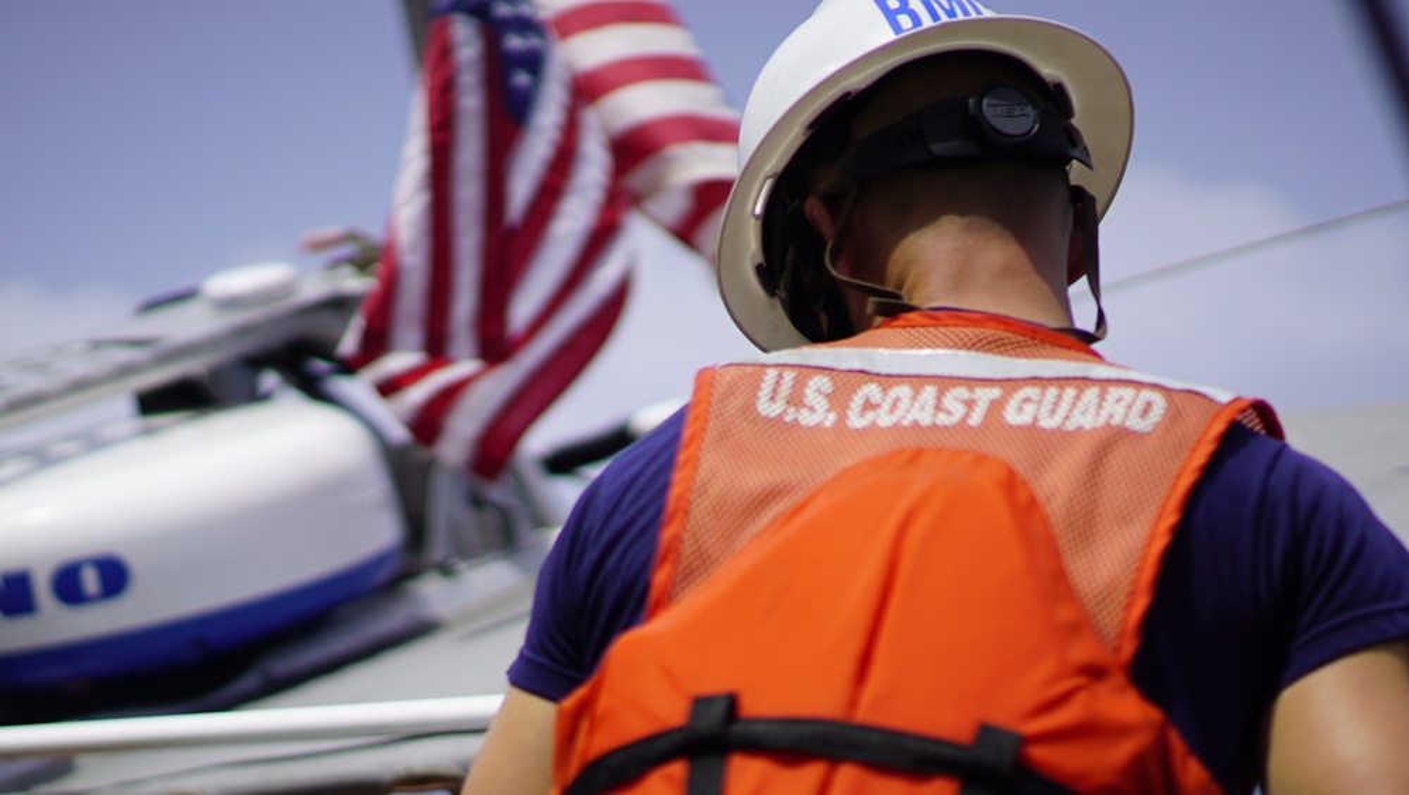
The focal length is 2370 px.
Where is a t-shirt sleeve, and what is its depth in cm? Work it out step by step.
Position in the image: (596, 568)
Edges: (537, 695), (678, 413)
Apparent size = sqrt((678 - 537)^2 + (695 - 413)^2) = 315 px
Physical size: about 19.5 cm
Distance from the camera = focal length * physical size / apparent size = 2370 * 19.5 / 315 = 146.7 cm
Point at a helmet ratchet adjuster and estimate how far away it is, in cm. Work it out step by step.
Position in the image: (970, 134)
Edges: (843, 157), (1074, 126)
Apparent size = sqrt((1074 - 843)^2 + (157 - 126)^2) = 233 px
Physical size: about 14.9 cm
Distance from the camera = focal length * physical size / apparent size = 2370 * 14.9 / 233 = 151.6 cm
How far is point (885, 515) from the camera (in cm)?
132.4
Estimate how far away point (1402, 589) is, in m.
1.333
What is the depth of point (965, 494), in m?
1.326
